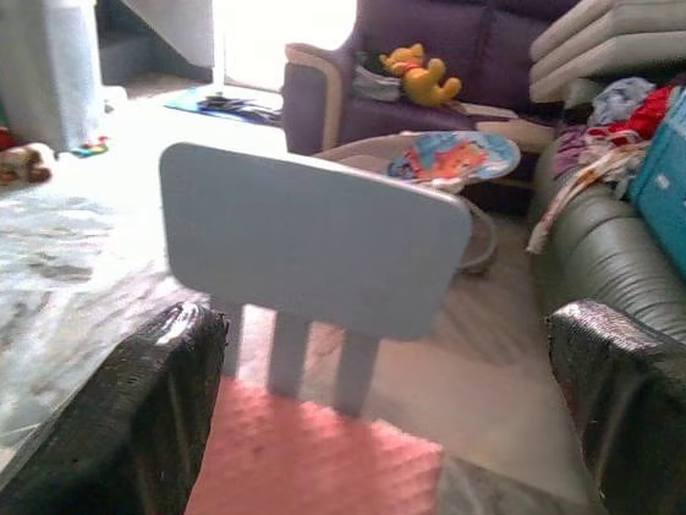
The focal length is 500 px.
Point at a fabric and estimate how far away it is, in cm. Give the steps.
Position in the image: (625, 94)
Opposite edges: (593, 125), (640, 79)
Apparent size = sqrt((640 - 593)**2 + (125 - 79)**2) = 66 px
Real size ~ 17.4 cm
Distance = focal length * real size / apparent size = 500 * 17.4 / 66 = 131.8 cm
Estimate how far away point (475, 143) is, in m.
1.621
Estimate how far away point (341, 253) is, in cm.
55.7
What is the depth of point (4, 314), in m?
1.176
